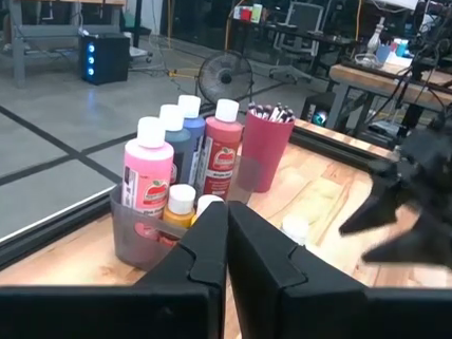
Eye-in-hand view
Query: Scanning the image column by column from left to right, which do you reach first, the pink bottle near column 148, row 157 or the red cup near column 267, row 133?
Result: The pink bottle
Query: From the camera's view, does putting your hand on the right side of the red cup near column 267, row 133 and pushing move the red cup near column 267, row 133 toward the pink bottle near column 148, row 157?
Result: Yes
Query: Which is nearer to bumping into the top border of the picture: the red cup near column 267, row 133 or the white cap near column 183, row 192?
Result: The red cup
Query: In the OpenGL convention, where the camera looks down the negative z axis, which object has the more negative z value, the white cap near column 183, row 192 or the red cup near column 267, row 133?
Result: The red cup
